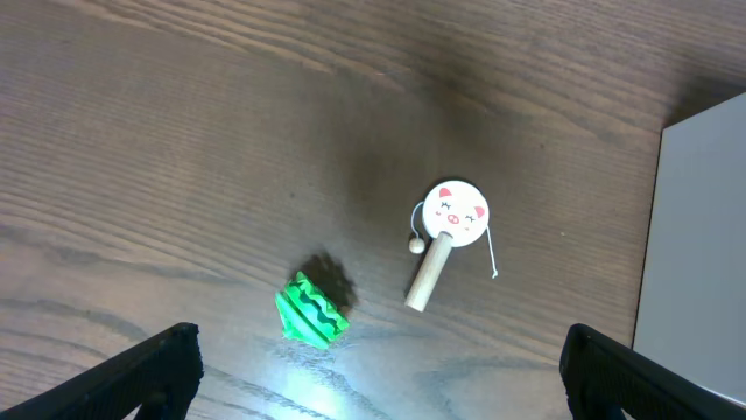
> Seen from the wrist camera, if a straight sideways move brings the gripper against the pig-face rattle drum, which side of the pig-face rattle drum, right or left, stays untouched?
right
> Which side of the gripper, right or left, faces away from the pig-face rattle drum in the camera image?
left
